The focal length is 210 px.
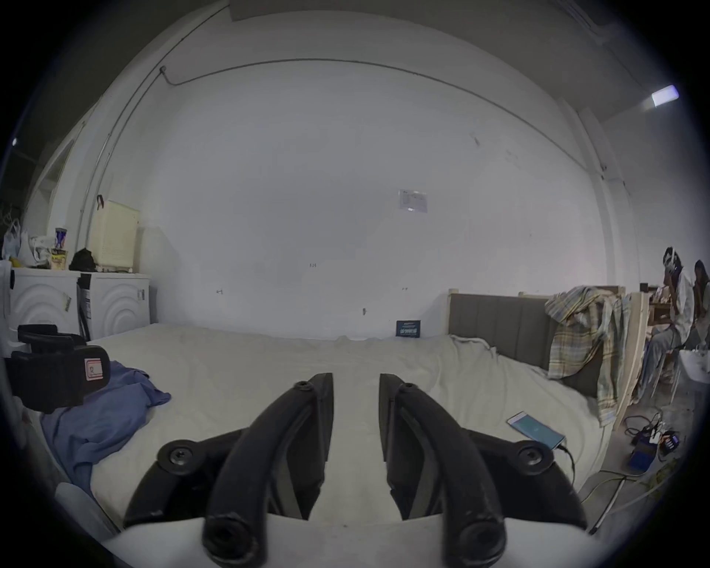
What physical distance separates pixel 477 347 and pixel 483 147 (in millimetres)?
1839

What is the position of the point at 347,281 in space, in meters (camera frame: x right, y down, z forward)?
(-0.045, -0.019, 1.337)

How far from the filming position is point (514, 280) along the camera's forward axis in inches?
59.29

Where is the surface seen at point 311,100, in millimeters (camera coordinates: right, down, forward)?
(-370, -1556, 1307)

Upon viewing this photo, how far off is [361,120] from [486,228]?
133.6 cm

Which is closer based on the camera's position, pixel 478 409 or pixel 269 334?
pixel 478 409

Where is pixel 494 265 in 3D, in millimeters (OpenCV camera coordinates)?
(1149, -154, 1475)

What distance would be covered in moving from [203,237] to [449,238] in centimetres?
178.5

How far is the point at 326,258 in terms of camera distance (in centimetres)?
132.2

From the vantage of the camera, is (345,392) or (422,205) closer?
(345,392)

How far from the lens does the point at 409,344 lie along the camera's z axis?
44.30 inches

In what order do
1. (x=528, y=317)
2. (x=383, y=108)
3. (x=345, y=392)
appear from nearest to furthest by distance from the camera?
(x=345, y=392) < (x=528, y=317) < (x=383, y=108)

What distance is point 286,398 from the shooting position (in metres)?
0.076

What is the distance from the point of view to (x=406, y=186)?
4.571ft

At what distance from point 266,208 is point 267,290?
55.1 centimetres

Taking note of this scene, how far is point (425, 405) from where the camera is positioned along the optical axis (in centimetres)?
7.1

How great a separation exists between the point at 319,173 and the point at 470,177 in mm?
1249

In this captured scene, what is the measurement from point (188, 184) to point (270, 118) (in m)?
0.846

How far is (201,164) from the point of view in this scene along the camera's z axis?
47.29 inches

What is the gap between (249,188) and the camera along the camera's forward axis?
1.260 m

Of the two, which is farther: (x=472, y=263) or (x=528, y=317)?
(x=472, y=263)

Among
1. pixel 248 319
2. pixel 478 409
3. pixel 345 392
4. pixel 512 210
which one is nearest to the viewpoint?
pixel 478 409

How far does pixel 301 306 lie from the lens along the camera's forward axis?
1.295m
